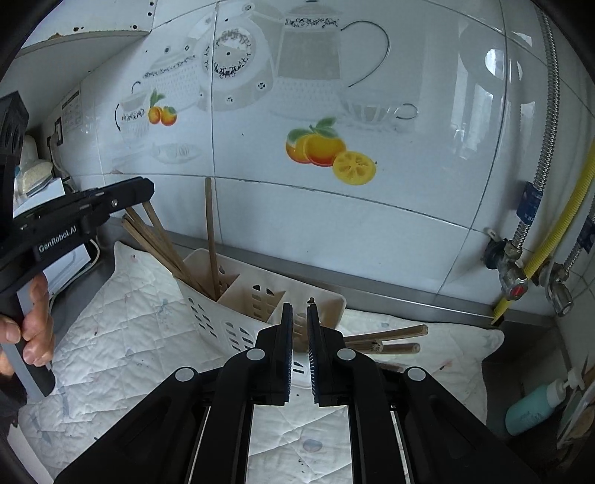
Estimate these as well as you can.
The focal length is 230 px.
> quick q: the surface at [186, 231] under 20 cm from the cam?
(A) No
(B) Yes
(A)
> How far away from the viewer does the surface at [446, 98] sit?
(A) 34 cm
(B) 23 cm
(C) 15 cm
(C)
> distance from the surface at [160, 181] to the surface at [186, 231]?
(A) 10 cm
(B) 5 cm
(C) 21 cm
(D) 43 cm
(A)
